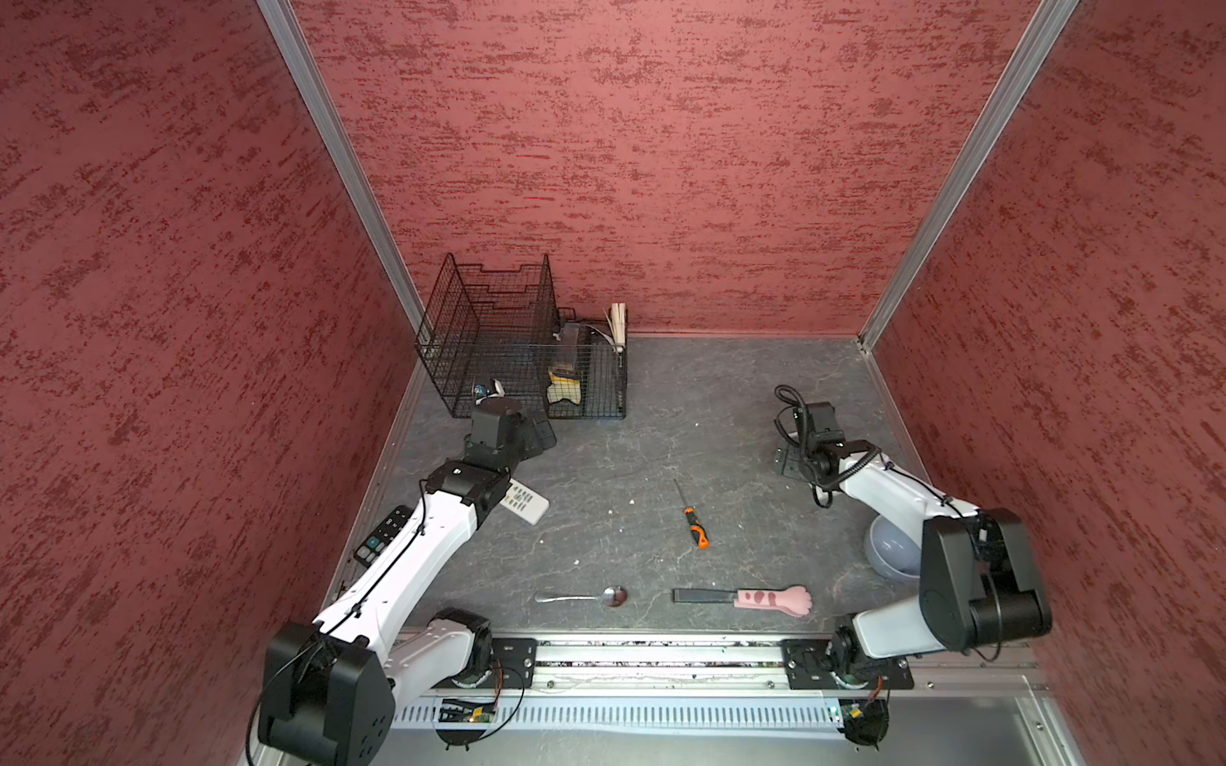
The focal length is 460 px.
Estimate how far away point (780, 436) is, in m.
0.785
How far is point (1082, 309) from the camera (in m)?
0.692
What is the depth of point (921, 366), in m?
1.069
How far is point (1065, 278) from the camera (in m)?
0.718
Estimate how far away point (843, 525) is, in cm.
92.0
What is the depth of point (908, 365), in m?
1.121
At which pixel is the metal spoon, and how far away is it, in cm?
(616, 596), 79.8 cm
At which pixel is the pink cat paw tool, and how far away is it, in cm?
(797, 600), 79.4 cm
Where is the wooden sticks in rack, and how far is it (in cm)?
(617, 316), 98.9 cm
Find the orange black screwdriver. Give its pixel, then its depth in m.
(699, 535), 0.869 m
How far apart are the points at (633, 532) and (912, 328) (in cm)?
81.9
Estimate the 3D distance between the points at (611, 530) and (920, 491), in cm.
54.4
